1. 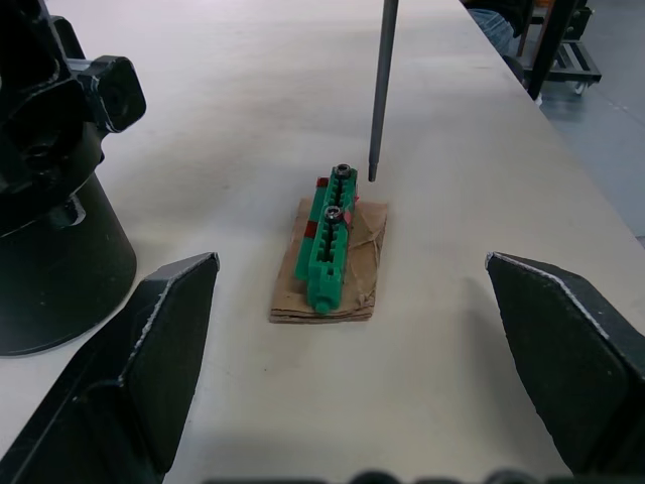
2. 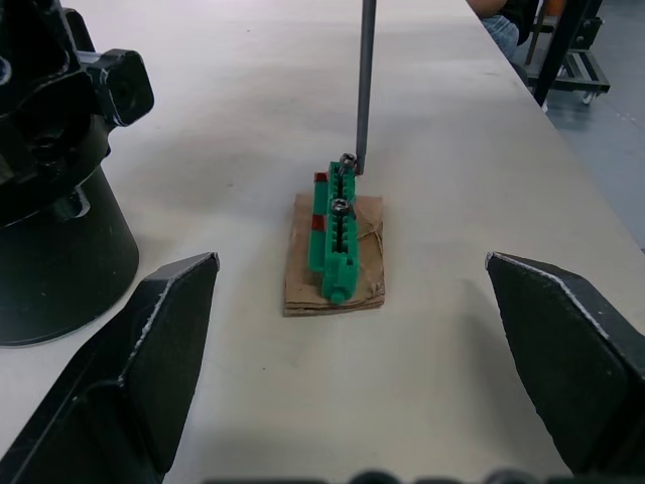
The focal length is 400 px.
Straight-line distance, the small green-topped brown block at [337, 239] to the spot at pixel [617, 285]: 81 mm.
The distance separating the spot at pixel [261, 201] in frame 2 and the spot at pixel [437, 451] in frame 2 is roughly 95 mm.
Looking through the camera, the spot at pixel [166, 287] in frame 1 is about 73 mm away.
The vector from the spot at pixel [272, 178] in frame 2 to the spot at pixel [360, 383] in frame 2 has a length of 86 mm.
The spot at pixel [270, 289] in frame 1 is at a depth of 114 mm.
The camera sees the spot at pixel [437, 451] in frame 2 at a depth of 83 mm.
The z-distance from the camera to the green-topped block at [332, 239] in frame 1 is 108 mm.
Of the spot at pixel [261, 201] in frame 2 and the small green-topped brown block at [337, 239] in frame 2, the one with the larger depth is the spot at pixel [261, 201] in frame 2.
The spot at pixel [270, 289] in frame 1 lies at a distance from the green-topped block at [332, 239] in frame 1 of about 23 mm.
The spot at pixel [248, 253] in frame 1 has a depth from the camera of 124 mm.
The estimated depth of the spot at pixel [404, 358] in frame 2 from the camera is 98 mm.
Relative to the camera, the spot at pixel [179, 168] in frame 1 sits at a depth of 159 mm.
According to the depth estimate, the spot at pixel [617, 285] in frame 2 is 112 mm from the camera.
